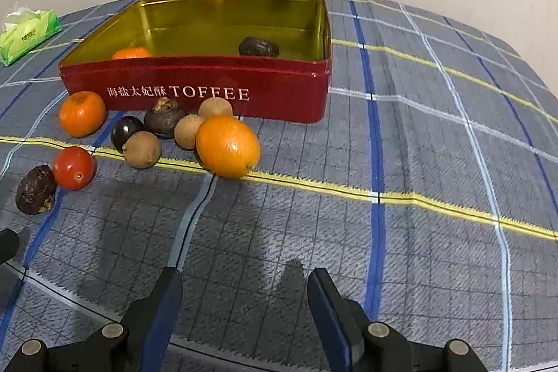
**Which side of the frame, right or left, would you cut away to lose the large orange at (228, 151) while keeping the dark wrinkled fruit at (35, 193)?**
right

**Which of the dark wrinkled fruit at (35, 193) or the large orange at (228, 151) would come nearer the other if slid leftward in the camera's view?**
the large orange

